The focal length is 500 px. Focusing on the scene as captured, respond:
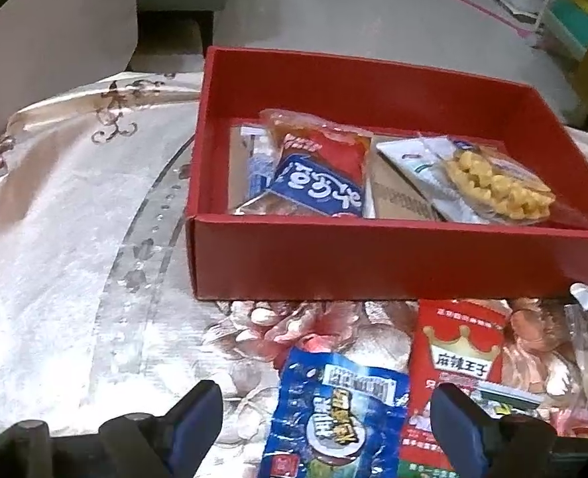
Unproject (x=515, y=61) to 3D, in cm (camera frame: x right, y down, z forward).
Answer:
(60.1, -50.1, 120.6)

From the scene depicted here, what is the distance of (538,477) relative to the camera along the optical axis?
70mm

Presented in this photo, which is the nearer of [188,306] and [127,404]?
[127,404]

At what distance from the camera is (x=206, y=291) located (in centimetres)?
27.6

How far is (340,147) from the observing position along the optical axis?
33.0 cm

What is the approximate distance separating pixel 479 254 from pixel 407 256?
44 mm

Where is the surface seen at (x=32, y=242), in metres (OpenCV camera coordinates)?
(-0.173, -0.001, 0.295)

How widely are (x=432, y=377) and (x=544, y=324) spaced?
0.11 m

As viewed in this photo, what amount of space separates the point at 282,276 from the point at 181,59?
83.5 cm

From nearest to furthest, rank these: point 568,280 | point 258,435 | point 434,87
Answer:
1. point 258,435
2. point 568,280
3. point 434,87

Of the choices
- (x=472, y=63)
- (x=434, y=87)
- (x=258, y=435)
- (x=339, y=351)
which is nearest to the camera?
(x=258, y=435)

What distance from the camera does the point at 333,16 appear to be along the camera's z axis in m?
1.22

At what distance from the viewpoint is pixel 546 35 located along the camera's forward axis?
1.26 meters

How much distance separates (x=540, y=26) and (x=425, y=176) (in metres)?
1.27

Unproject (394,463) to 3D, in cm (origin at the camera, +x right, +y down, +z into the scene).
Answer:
(4.9, 11.1, 22.3)

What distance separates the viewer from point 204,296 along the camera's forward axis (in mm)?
280

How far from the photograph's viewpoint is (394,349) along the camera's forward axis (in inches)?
11.02

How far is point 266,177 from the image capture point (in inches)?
12.77

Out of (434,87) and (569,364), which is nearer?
(569,364)

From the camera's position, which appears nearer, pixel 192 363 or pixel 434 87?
pixel 192 363

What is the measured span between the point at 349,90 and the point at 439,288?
0.604 ft

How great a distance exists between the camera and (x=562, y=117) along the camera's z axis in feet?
3.41

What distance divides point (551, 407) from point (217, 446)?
202 mm
